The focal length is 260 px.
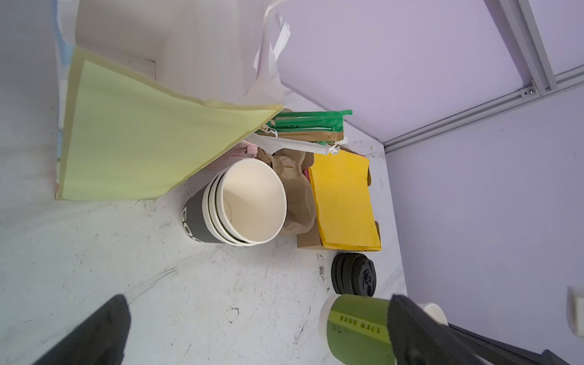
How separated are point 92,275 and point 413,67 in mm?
692

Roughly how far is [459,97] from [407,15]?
13.24 inches

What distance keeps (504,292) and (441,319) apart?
1.723 feet

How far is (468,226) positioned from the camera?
763mm

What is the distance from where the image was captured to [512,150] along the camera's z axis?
2.373 feet

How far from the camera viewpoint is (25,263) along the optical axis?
238mm

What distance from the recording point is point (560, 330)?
0.627m

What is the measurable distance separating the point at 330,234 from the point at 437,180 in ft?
1.631

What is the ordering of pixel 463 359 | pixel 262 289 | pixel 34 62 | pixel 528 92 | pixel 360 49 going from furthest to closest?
pixel 528 92, pixel 360 49, pixel 262 289, pixel 34 62, pixel 463 359

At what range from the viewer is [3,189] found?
234 millimetres

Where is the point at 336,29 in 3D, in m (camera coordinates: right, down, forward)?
(0.085, -0.282, 0.503)

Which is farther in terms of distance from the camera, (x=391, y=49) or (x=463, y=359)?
(x=391, y=49)

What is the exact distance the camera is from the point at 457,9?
48.6 cm

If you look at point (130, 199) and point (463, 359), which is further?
point (130, 199)

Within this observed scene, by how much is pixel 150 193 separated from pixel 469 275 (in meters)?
0.791

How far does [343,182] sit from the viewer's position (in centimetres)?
58.2

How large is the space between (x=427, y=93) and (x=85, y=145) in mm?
757

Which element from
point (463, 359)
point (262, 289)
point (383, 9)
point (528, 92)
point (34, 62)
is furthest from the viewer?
point (528, 92)

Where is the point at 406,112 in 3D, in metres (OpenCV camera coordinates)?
(0.321, -0.192, 0.778)

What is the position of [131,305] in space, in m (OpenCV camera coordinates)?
(-0.192, 0.136, 0.297)

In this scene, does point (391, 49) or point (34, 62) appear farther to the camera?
point (391, 49)

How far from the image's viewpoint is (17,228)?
238mm

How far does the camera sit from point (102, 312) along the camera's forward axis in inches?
3.09
